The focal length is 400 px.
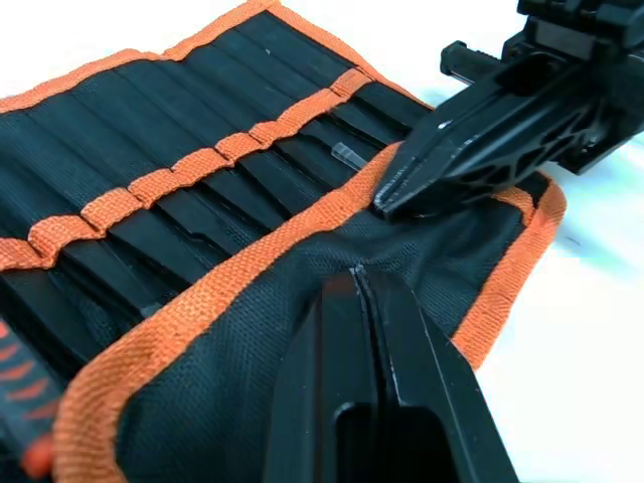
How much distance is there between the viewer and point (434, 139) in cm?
11.9

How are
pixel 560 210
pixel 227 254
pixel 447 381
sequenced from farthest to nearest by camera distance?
pixel 560 210 → pixel 227 254 → pixel 447 381

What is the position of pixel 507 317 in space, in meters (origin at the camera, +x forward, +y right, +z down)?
(0.107, 0.050, 0.021)

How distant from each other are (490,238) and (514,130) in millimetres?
34

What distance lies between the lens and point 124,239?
10.0cm

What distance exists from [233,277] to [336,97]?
0.09 m

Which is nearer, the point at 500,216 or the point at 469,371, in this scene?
the point at 469,371

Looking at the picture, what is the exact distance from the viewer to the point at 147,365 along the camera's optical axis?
7.6 cm

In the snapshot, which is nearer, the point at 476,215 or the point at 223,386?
the point at 223,386

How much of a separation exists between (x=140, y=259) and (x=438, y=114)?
0.10 meters

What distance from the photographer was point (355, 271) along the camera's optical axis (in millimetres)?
90

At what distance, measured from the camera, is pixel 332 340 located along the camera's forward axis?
0.215ft

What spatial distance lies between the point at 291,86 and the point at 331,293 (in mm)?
106

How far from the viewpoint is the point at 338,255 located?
0.336 ft

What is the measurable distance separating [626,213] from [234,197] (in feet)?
0.47

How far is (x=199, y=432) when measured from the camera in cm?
7.2

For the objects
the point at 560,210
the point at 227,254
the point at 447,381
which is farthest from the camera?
the point at 560,210

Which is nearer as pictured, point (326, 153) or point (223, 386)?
point (223, 386)

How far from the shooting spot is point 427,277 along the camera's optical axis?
107 mm

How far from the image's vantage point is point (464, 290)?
10.6cm

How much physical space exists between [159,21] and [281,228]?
147 mm

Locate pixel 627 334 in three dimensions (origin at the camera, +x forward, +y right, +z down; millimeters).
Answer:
(113, 88, 27)

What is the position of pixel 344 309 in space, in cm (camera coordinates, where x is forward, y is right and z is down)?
(7.3, 0.4, 1.3)
